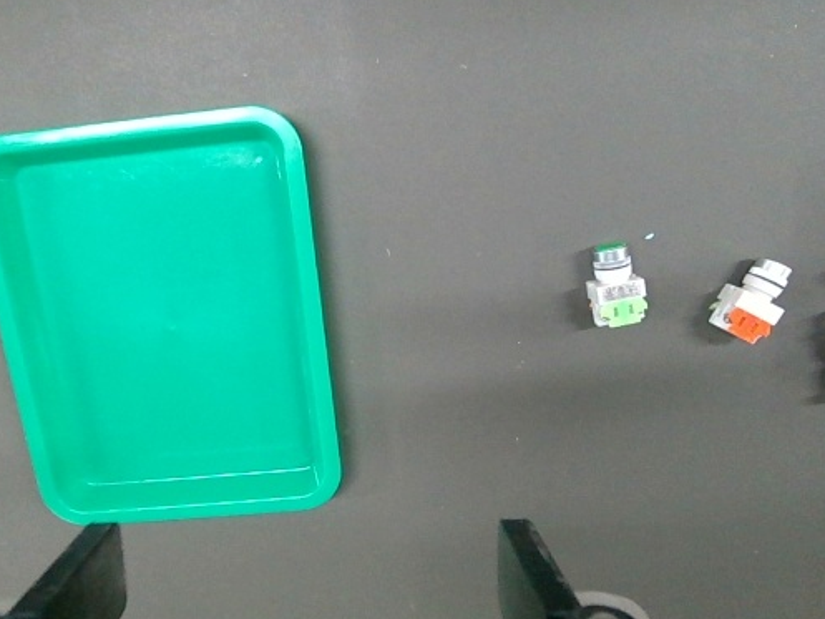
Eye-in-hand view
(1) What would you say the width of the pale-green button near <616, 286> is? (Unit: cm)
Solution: 4.1cm.
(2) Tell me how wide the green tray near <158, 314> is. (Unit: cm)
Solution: 26.4cm.
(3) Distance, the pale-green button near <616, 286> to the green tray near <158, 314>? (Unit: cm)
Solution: 36.9cm.
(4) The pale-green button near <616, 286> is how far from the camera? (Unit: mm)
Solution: 493mm.
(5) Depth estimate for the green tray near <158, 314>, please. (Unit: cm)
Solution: 53.9cm.
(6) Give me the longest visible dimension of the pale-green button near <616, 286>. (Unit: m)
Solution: 0.063m.
